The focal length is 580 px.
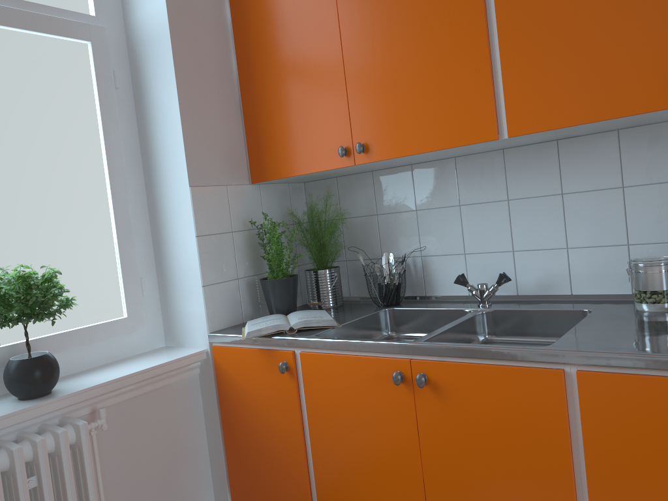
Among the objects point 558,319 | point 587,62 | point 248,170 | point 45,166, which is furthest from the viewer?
point 248,170

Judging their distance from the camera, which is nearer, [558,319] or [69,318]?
[558,319]

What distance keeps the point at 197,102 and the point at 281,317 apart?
0.87 m

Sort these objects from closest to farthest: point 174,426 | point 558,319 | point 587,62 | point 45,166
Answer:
1. point 587,62
2. point 558,319
3. point 45,166
4. point 174,426

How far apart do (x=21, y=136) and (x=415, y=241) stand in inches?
58.3

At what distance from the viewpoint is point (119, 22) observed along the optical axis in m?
2.25

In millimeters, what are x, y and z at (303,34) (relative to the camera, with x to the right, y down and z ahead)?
(-48, -771, 2124)

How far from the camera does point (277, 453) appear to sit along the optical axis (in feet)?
6.56

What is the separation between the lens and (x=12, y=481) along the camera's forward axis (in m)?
1.58

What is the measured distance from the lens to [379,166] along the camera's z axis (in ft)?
7.25

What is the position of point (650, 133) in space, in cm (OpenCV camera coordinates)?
(104, -34, 179)

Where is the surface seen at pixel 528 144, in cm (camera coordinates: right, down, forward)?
(74, -35, 202)

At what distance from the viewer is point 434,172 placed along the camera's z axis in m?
2.25

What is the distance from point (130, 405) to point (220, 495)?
54cm

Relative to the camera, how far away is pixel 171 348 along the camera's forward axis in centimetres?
227

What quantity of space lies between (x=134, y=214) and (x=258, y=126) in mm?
597

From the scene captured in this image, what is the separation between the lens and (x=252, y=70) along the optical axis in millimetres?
2299

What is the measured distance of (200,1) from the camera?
2237 mm

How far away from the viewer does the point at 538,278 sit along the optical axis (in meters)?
2.05

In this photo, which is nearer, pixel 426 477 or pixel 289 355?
pixel 426 477

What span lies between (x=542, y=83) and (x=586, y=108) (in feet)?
0.46

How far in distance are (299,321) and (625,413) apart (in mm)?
1015
